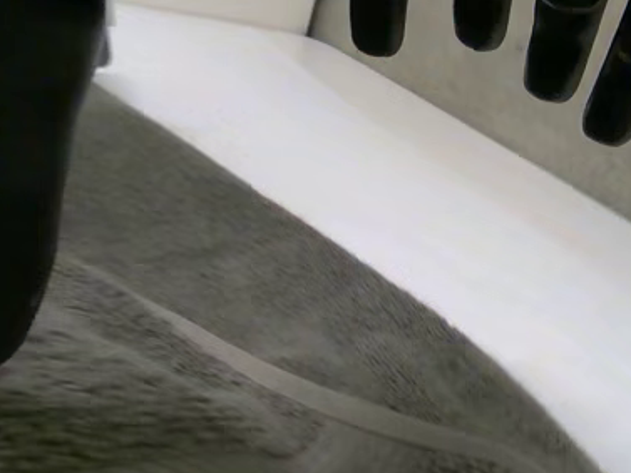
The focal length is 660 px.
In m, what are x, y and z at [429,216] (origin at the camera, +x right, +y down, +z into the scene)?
(0.082, -0.014, 0.474)

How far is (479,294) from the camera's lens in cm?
38.8

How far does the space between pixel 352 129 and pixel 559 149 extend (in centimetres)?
23.5

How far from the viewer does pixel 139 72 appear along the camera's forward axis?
56.9cm

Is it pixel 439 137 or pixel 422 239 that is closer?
pixel 422 239

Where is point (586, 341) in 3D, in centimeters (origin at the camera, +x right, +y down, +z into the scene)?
(16.0, 6.2, 37.6)

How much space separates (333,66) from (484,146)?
0.778 feet

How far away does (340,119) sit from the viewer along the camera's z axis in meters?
0.628

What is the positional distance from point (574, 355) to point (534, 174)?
34.1cm

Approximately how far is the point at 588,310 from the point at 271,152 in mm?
245

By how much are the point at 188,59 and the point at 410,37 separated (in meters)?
0.318

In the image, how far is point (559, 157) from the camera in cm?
68.3

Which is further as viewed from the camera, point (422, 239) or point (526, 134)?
point (526, 134)

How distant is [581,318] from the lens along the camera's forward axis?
40.3 centimetres

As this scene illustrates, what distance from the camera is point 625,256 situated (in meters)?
0.527

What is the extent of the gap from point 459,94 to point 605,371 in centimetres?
49.8

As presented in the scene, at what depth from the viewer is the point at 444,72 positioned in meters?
0.804

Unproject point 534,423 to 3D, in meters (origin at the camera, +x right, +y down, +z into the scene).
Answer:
(0.080, 0.068, 0.231)

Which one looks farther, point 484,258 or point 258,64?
point 258,64

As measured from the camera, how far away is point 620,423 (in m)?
0.316

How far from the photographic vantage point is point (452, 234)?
455mm
